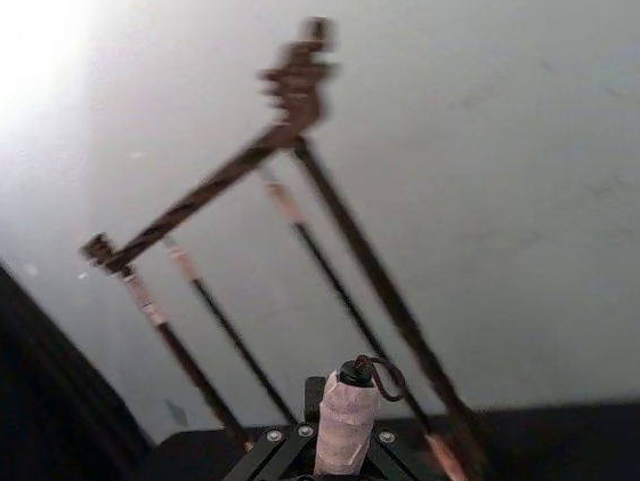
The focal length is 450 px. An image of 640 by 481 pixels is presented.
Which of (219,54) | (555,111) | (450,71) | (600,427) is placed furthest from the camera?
(219,54)

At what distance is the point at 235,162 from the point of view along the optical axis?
0.262m

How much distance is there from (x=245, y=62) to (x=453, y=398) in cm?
33.8

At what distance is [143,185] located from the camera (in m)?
0.589

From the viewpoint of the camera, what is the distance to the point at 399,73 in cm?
35.6

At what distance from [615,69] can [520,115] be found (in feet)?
0.199

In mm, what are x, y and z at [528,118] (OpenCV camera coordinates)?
(150, -88, 327)

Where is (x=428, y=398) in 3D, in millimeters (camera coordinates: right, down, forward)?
(123, 179, 514)

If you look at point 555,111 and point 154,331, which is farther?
point 154,331

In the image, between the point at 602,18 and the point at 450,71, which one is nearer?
the point at 602,18

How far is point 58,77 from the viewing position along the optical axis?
0.570 meters

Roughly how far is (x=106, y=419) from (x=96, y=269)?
425 mm

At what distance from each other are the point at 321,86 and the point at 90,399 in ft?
3.326

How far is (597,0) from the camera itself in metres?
0.277

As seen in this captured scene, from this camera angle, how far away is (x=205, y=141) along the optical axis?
49.5 cm

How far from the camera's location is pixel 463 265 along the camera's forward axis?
16.19 inches

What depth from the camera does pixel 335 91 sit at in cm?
39.0

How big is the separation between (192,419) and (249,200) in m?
0.567

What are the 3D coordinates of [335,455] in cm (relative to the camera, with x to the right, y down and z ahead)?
(0.4, 5.4, 11.4)

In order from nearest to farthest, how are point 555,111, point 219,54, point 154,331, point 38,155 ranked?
point 555,111 → point 219,54 → point 38,155 → point 154,331

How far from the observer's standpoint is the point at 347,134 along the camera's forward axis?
0.404 m

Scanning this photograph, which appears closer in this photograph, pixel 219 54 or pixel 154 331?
pixel 219 54

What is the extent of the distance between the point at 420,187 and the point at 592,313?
6.85 inches
